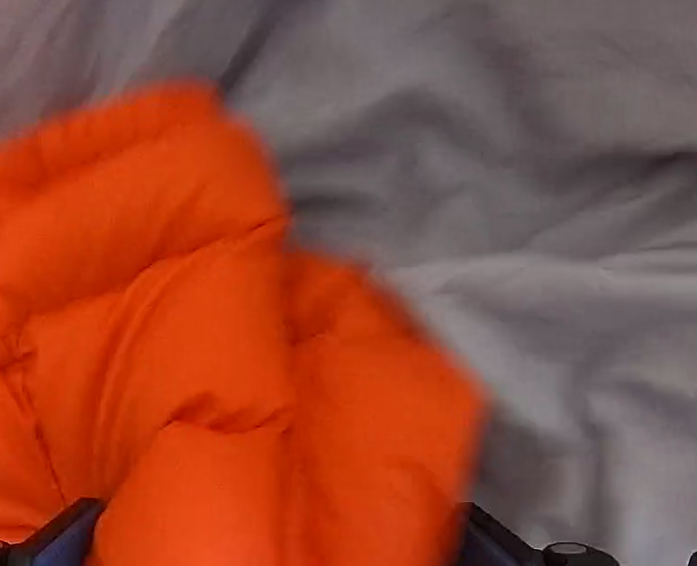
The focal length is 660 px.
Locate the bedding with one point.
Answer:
[673,319]

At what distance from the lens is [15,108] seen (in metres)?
0.184

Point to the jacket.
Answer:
[51,382]

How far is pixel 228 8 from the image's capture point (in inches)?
7.19

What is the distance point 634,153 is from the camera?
159 millimetres

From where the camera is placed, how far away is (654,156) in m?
0.156

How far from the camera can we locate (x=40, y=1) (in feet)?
0.545
